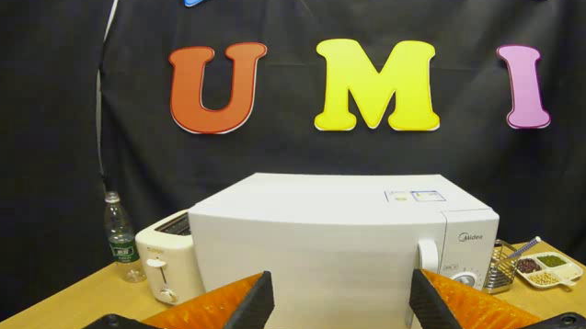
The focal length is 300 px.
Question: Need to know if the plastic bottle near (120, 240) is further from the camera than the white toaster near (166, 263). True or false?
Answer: True

